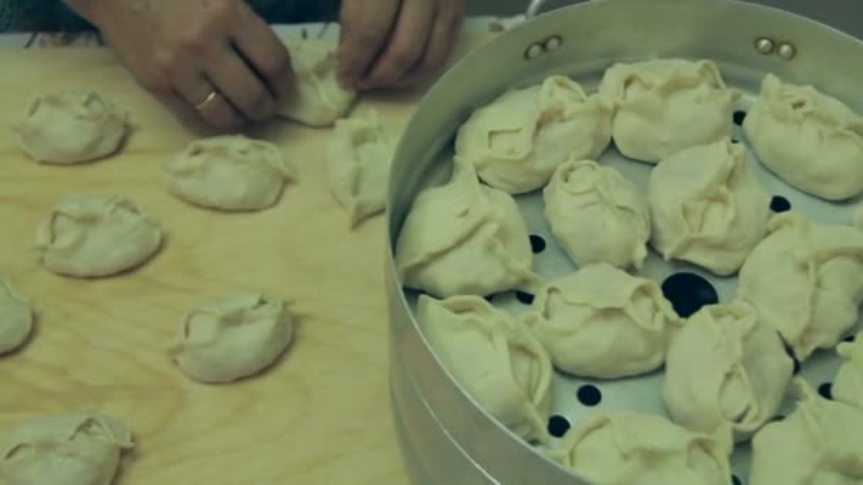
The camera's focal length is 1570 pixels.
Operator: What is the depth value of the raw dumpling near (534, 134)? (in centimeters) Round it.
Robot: 76 centimeters
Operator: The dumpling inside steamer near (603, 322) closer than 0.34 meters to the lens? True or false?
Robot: false
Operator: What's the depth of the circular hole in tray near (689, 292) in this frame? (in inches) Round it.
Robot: 29 inches
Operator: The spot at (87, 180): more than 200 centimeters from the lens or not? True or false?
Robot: false
